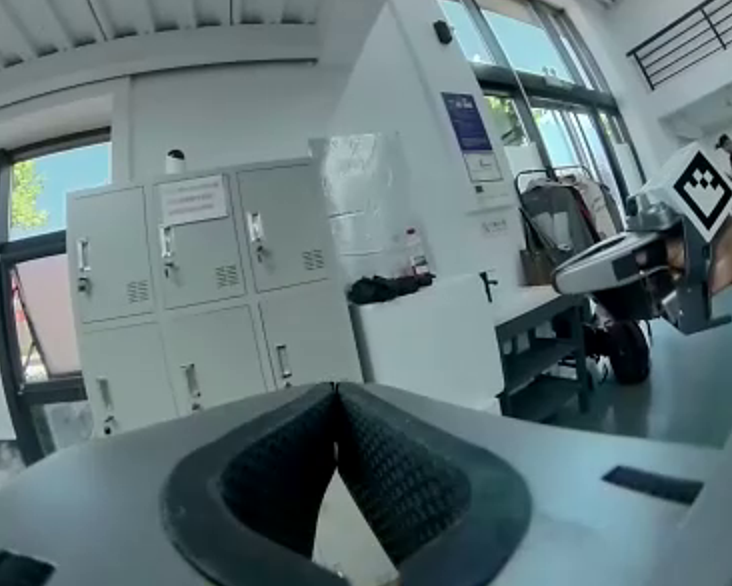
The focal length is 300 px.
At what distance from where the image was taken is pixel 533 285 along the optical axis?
1961mm

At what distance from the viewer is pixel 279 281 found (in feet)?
3.26

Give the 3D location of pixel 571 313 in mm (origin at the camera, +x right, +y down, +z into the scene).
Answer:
(1192, 150, 1625)

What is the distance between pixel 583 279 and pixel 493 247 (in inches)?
70.94

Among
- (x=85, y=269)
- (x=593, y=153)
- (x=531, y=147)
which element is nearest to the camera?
(x=85, y=269)

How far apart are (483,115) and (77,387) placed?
327.5 cm

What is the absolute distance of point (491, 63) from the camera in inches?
98.93

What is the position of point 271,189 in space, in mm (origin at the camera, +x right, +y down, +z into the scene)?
(-336, -365, 986)

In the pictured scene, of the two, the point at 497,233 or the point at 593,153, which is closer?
the point at 497,233

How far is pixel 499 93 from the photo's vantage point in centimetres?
252.6

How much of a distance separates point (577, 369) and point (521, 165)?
1873 mm

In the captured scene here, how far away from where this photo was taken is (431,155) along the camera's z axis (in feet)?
5.81

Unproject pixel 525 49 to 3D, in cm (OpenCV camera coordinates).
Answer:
(208.9, -292.2, 280.3)

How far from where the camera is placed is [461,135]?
186.7cm

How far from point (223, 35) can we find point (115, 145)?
905 millimetres

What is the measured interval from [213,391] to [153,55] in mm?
1769

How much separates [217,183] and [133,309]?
51.7cm

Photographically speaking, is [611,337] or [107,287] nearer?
[107,287]

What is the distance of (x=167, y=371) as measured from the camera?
863mm

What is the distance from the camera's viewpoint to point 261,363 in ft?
3.18

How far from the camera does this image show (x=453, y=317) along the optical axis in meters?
1.16

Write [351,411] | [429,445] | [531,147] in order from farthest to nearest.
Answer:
1. [531,147]
2. [351,411]
3. [429,445]
